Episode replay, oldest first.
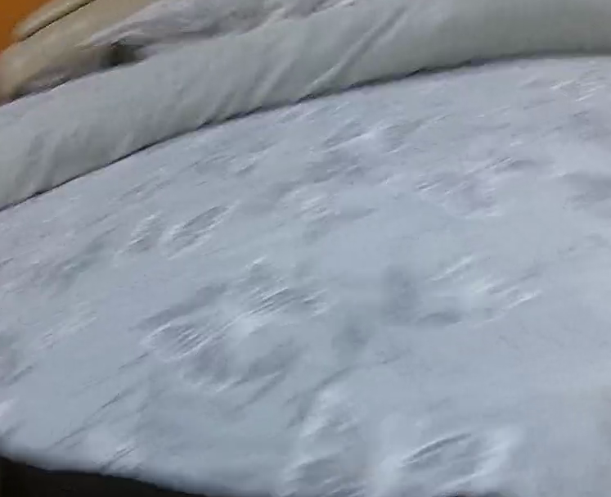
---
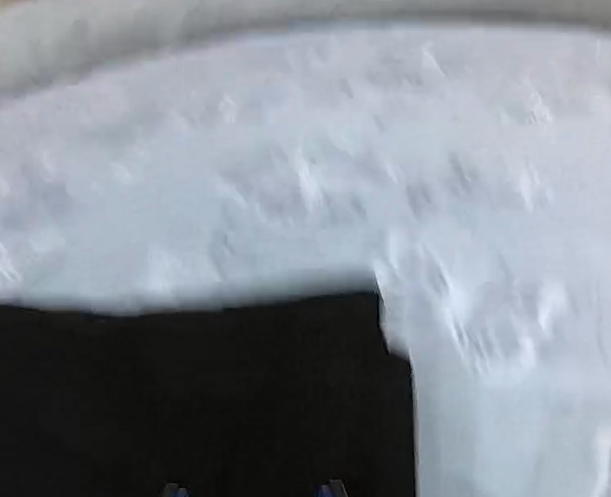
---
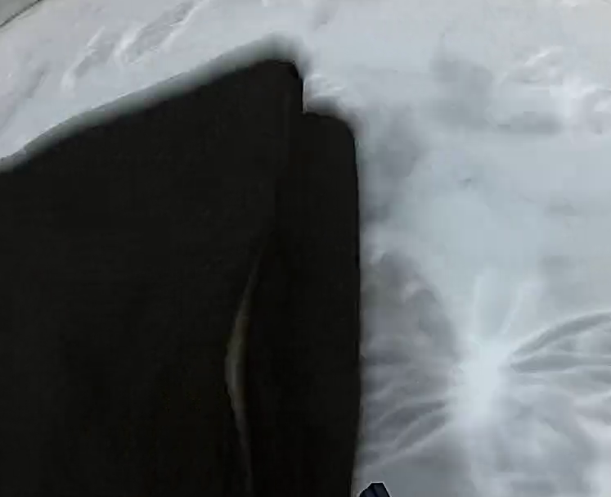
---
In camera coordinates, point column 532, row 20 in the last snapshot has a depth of 24.8 cm.
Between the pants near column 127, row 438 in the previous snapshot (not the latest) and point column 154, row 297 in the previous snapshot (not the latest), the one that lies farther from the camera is point column 154, row 297 in the previous snapshot (not the latest).
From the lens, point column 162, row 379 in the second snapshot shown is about 19.3 cm away.
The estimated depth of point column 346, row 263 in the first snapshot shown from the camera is 39.4 cm.
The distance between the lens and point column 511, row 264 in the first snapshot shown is 33.9 cm.
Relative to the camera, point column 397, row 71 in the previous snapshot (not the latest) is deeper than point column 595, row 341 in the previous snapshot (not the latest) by 35.7 cm.
